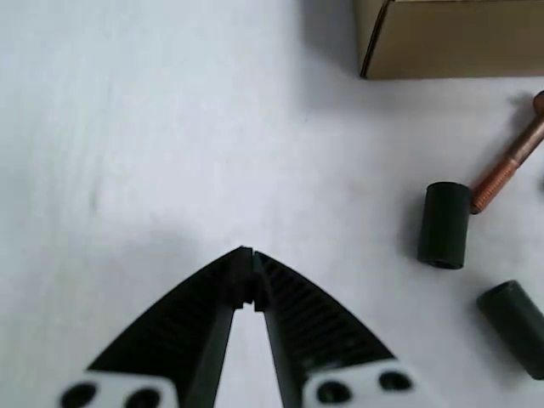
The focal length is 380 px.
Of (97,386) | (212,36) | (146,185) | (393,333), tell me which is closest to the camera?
(97,386)

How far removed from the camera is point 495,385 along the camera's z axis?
0.487ft

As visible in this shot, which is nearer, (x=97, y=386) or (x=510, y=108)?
(x=97, y=386)

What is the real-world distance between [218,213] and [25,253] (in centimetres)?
8.9

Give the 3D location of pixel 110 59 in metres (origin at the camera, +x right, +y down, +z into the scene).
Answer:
(-0.089, -0.079, 0.211)

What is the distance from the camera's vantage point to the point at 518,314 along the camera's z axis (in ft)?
0.475

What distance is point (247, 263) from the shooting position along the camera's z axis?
12.7cm

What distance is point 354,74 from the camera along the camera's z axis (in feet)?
0.660

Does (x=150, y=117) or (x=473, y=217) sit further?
(x=150, y=117)

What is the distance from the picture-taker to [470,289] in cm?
16.1

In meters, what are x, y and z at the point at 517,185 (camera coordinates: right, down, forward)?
(0.112, -0.009, 0.176)

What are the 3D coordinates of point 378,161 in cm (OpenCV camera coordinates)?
(5.1, -2.1, 18.3)

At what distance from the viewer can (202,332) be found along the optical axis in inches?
3.65

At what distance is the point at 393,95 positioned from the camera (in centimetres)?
19.5

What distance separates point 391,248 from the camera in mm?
169

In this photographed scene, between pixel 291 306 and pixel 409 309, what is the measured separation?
3.01 inches

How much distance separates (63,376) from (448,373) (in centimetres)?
15.4

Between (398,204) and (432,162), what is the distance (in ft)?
0.090

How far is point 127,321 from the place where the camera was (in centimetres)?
16.2

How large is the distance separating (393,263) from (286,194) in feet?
0.185

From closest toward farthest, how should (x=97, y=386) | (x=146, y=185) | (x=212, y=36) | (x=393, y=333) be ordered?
(x=97, y=386) < (x=393, y=333) < (x=146, y=185) < (x=212, y=36)

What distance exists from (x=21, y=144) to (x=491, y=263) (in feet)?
0.751

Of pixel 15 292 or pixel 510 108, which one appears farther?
pixel 510 108
